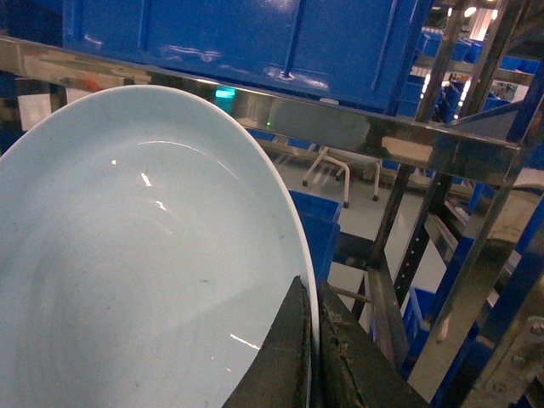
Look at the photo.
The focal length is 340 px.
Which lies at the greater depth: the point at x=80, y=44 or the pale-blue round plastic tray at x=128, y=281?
The point at x=80, y=44

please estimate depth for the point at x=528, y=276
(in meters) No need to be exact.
0.38 m

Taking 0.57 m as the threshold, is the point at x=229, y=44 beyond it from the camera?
Nope

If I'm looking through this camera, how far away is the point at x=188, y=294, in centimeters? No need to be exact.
12 cm

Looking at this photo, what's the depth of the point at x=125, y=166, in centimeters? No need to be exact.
14 cm

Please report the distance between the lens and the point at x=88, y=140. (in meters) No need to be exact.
0.14 m

